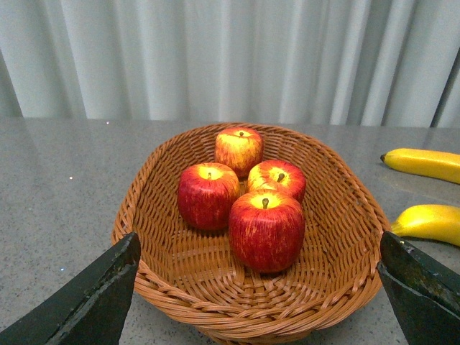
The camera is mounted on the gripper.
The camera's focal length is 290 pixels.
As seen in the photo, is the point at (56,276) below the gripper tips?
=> yep
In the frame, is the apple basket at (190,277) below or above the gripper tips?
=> below
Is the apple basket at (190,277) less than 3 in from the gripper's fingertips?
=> nope
